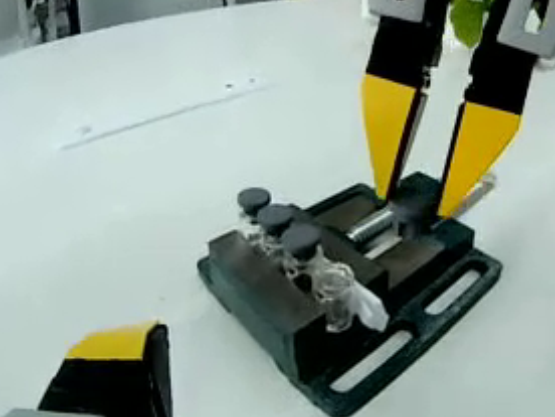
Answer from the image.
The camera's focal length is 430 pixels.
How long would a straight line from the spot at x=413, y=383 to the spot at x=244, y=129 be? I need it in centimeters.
32.6 centimeters
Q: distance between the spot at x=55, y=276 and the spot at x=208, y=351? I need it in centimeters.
13.7 centimeters
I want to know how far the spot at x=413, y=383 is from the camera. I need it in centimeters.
20.0 centimeters
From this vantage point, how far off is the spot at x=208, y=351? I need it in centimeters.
23.0 centimeters
